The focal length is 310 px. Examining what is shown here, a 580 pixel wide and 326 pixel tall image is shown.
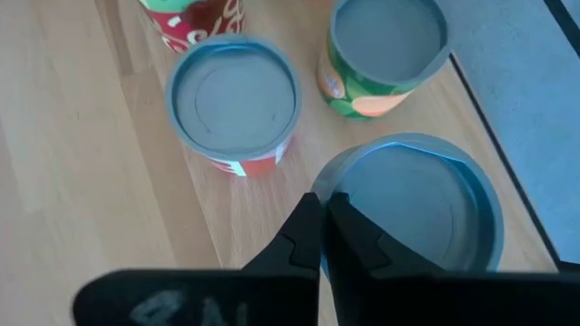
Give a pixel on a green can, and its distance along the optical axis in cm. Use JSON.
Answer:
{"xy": [384, 59], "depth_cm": 15.9}

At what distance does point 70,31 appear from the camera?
0.256 m

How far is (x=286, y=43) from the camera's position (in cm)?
21.6

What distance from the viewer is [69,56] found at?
25.2cm

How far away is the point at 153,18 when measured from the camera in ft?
0.570

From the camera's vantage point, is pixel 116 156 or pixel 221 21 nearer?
pixel 221 21

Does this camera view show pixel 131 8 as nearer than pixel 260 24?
No

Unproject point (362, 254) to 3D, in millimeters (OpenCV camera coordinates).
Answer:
(16, 20, 66)

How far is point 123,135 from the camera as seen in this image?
0.241 meters

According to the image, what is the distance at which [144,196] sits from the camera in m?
0.233

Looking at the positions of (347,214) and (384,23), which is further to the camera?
(384,23)

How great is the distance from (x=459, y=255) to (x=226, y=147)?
10.5cm

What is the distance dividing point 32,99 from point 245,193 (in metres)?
0.201

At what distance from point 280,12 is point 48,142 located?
207mm

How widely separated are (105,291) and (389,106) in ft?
0.597

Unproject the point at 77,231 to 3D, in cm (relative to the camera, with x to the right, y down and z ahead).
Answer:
(-15.9, 5.2, 22.6)

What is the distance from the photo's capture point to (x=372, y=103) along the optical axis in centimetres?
18.0

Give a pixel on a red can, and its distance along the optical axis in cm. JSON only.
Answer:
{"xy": [234, 101], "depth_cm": 14.9}

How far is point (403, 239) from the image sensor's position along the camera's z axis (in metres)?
0.107
